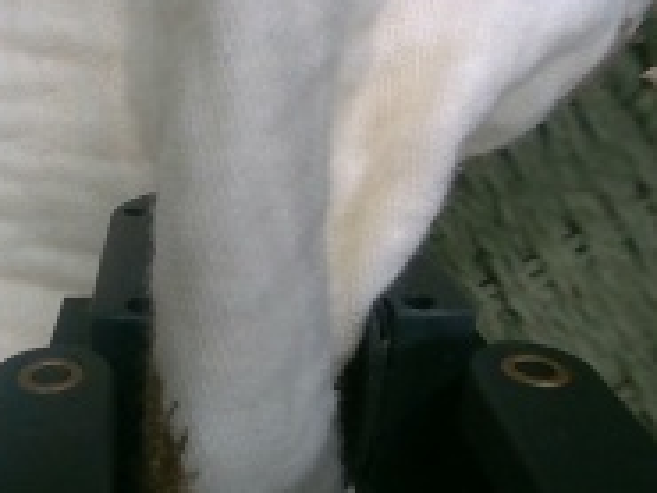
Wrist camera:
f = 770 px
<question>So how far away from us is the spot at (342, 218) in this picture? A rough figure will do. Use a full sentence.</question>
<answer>The distance from the camera to the spot at (342, 218) comes out to 9 cm.</answer>
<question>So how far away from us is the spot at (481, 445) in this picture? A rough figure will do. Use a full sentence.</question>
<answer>The distance from the camera to the spot at (481, 445) comes out to 7 cm.</answer>
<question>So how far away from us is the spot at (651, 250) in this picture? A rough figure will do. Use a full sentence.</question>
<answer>The distance from the camera to the spot at (651, 250) comes out to 15 cm.</answer>
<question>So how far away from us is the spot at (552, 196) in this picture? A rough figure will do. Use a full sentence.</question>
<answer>The distance from the camera to the spot at (552, 196) comes out to 15 cm.</answer>
